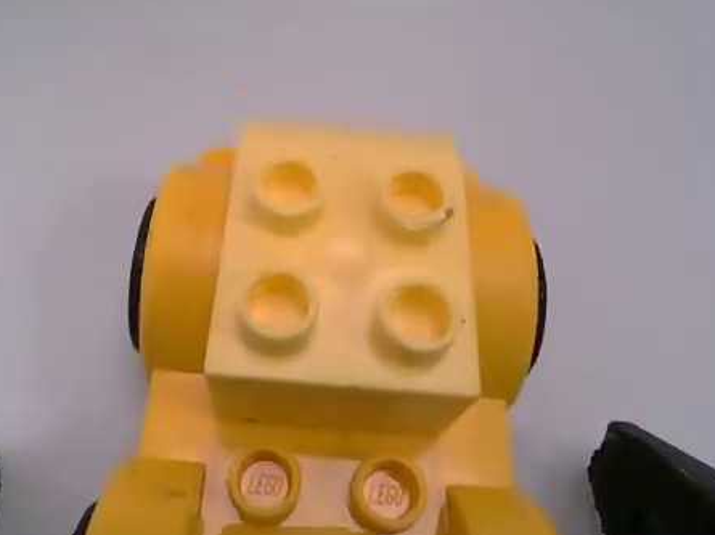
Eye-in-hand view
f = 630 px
Query: how far left or right do the fingers have to go to be in line with the yellow car near x=502, y=275
In millimeters, please. Format: JSON Positive means right.
Result: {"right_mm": 30}
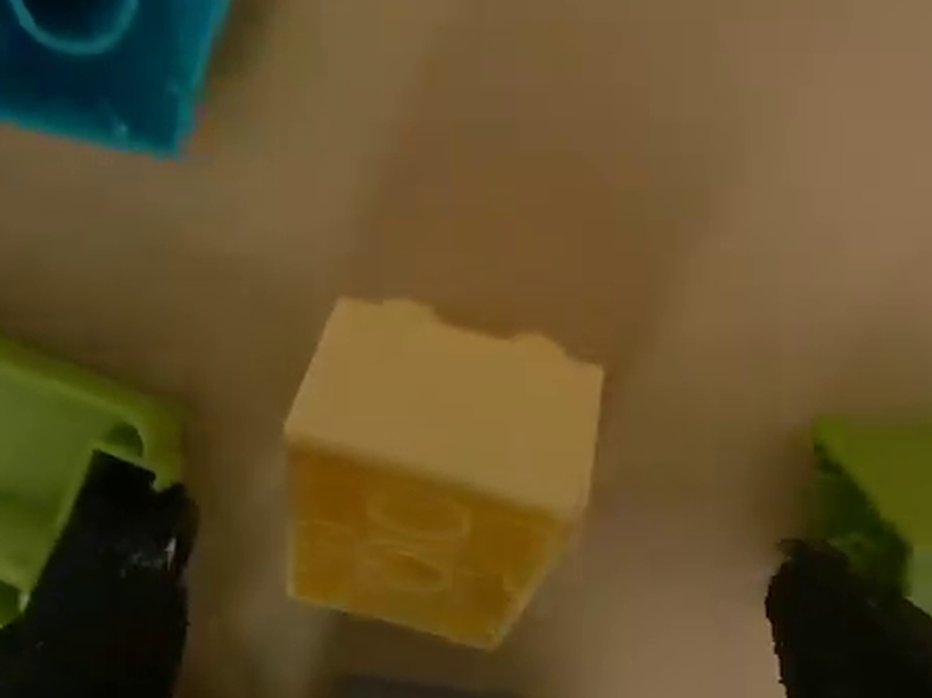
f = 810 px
Query: how far left or right do the fingers have to go to be in line with the yellow block near x=440, y=460
In millimeters, please. Format: JSON Use signs: + is right.
Result: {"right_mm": -3}
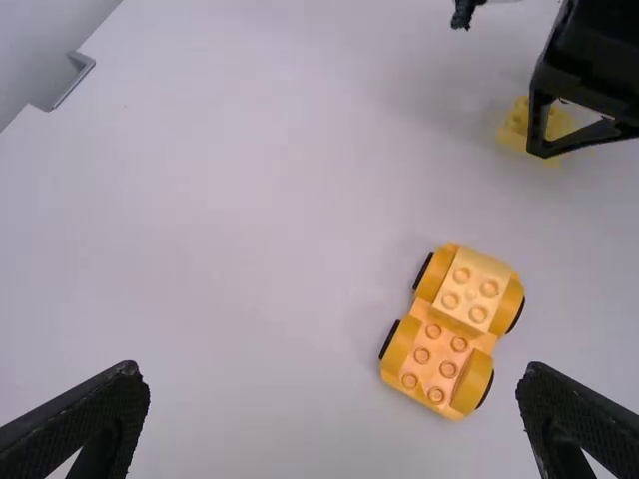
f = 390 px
Query: how far left or right do the fingers have to go to be in line with the yellow block near x=514, y=128
In millimeters, please. Format: JSON Count right as positive.
Result: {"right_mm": 135}
